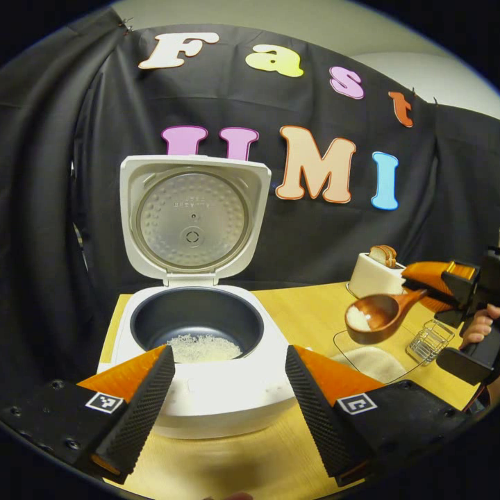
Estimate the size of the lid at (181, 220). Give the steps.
True size ≈ 22.4 cm
Opposite edges: (121, 220), (262, 220)
Size in the image = 262 − 121 = 141 px
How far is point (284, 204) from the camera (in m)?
0.713
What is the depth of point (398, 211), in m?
0.701
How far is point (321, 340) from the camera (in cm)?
47.0
